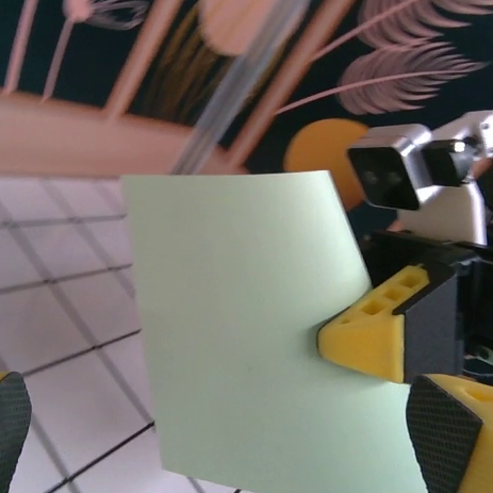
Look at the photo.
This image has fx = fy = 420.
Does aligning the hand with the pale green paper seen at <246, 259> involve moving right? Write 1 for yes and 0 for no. 1
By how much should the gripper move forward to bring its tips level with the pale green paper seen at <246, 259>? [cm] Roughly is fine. About 11 cm.
